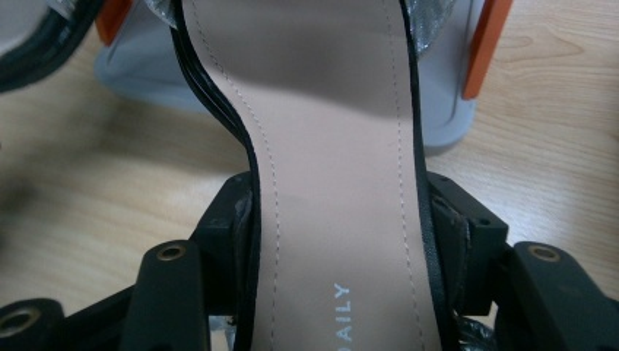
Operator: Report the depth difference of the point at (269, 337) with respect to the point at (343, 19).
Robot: About -2.3 centimetres
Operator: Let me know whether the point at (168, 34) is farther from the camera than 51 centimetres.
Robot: No
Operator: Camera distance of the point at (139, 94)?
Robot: About 20.5 centimetres
